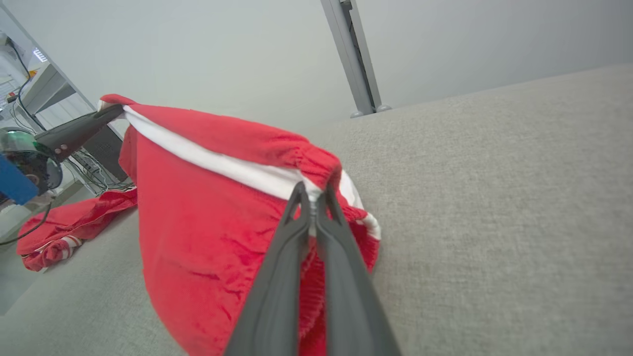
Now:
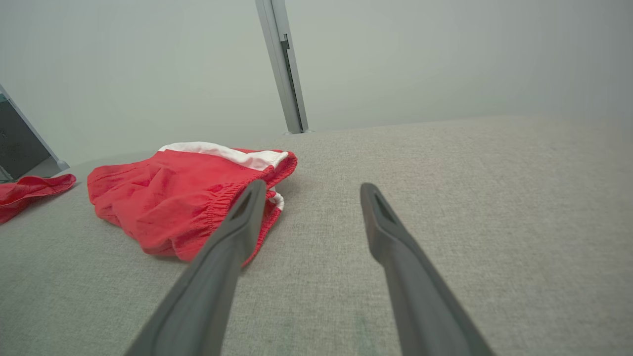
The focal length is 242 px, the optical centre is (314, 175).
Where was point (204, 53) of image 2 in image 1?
[257, 34]
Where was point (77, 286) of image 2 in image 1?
[146, 331]
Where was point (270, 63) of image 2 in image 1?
[329, 29]
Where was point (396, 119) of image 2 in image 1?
[502, 73]
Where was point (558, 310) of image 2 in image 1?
out of view
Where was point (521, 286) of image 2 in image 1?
out of view
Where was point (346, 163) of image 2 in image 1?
[471, 149]
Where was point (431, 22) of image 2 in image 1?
out of view
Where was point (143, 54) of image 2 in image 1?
[199, 49]
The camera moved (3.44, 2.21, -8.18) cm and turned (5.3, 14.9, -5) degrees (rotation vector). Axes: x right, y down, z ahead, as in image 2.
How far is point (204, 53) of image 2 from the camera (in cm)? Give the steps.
Same point in image 1: (257, 34)
Lens distortion: small
With the camera's turn undone = (257, 34) rotated by (-5.3, -14.9, 5) degrees = (202, 44)
Shift in y = 44 − 53 = -9 px, too small to triangulate
Estimated depth ≈ 63.1 cm
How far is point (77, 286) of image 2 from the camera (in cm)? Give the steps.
Same point in image 1: (146, 331)
Lens distortion: too large to triangulate
Estimated depth ≈ 21.5 cm
